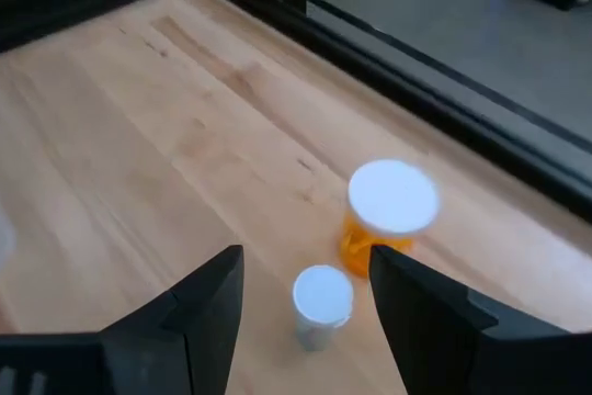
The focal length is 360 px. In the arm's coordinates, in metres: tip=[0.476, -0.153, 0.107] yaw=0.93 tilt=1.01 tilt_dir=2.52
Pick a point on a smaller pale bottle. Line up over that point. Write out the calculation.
Smaller pale bottle: pixel (320, 305)
Going straight down, the gripper lands at: (308, 313)
Error right in the picture ~ 0.006 m
Error up in the picture ~ 0.004 m
Picture right, in the arm's axes = (cos(yaw), sin(yaw)) = (cos(0.93), sin(0.93)) = (0.598, 0.802)
Picture up, in the arm's axes = (-sin(yaw), cos(yaw)) = (-0.802, 0.598)
Move = error right * picture right + error up * picture up = 0.006 * (0.598, 0.802) + 0.004 * (-0.802, 0.598) = (0.000, 0.007) m
New position = tip + move = (0.476, -0.153) + (0.000, 0.007) = (0.476, -0.146) m
Length of the move = sqrt(0.000**2 + 0.007**2) = 0.007 m
Lined up already (within 0.02 m)? 0.007 < 0.02, so yes
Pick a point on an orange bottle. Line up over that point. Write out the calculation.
Orange bottle: pixel (389, 224)
Going straight down, the gripper lands at: (308, 313)
Error right in the picture ~ 0.040 m
Error up in the picture ~ 0.040 m
Picture right, in the arm's axes = (cos(yaw), sin(yaw)) = (cos(0.93), sin(0.93)) = (0.598, 0.802)
Picture up, in the arm's axes = (-sin(yaw), cos(yaw)) = (-0.802, 0.598)
Move = error right * picture right + error up * picture up = 0.040 * (0.598, 0.802) + 0.040 * (-0.802, 0.598) = (-0.008, 0.056) m
New position = tip + move = (0.476, -0.153) + (-0.008, 0.056) = (0.468, -0.097) m
Length of the move = sqrt((-0.008)**2 + 0.056**2) = 0.057 m
Lined up already (within 0.02 m)? 0.057 >= 0.02, so no
